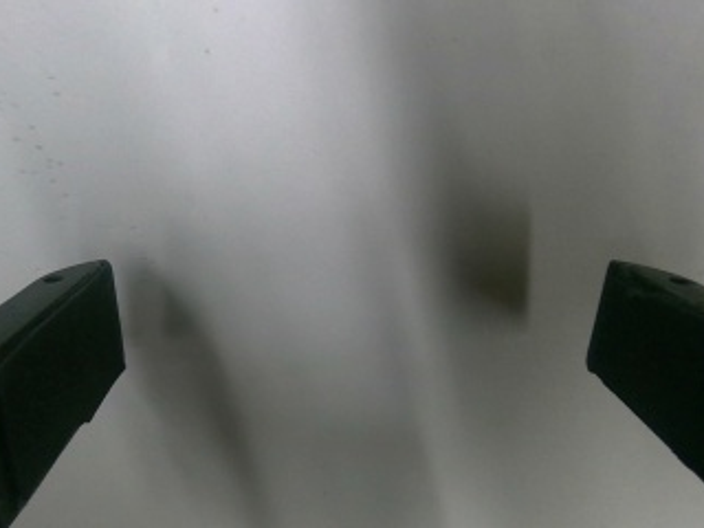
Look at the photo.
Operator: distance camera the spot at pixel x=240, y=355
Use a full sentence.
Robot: The depth of the spot at pixel x=240, y=355 is 4.1 in.
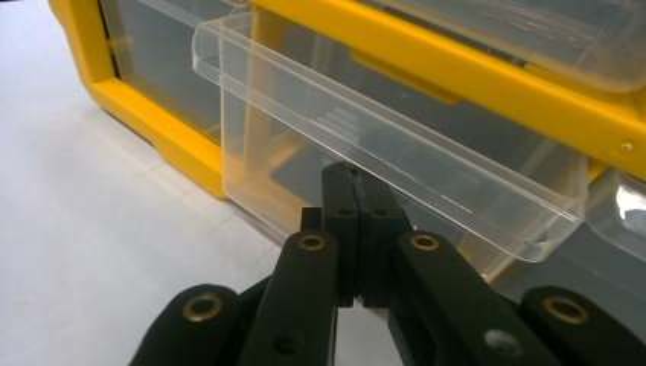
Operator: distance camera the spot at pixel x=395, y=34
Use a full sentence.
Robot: The depth of the spot at pixel x=395, y=34 is 3.8 in.
